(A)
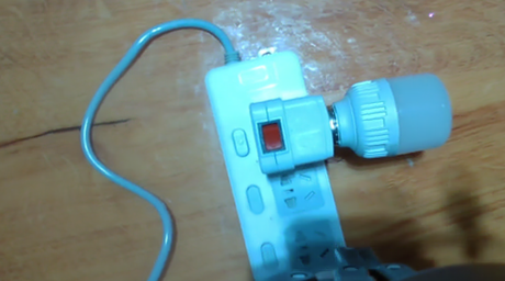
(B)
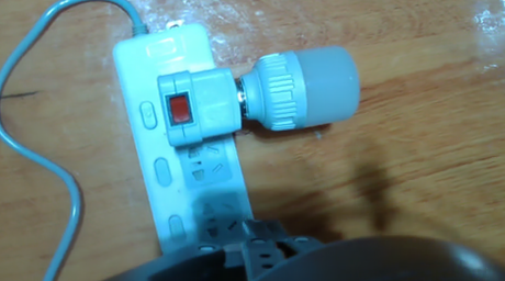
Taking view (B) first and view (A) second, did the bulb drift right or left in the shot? Right
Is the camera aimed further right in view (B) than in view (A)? Yes
